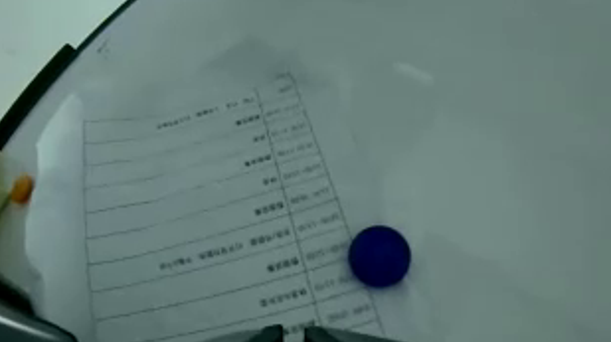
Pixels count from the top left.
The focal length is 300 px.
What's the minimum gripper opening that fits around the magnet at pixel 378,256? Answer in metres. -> 0.028
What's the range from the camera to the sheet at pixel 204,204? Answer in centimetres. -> 17.3
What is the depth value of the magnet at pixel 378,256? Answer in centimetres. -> 13.2
